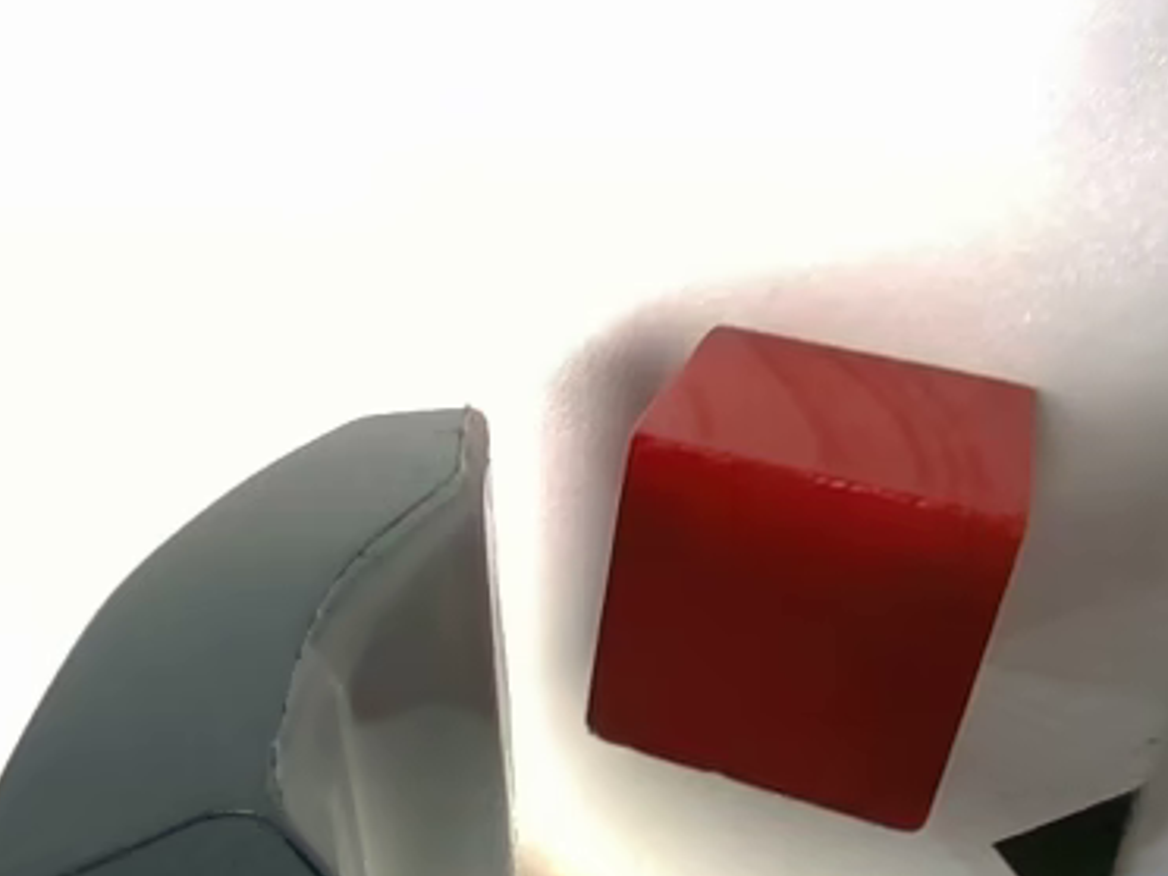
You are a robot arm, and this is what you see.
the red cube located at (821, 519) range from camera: 12.5 centimeters.
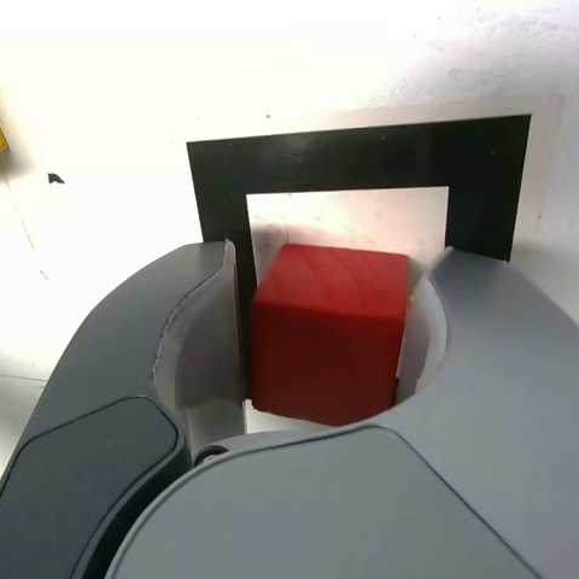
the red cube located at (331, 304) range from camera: 12.4 centimeters.
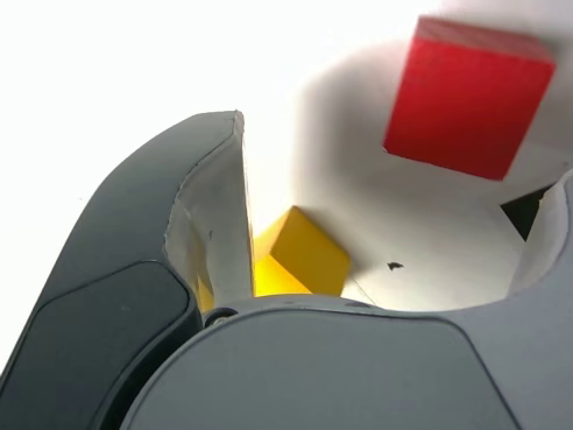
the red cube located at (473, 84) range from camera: 13.8 centimeters.
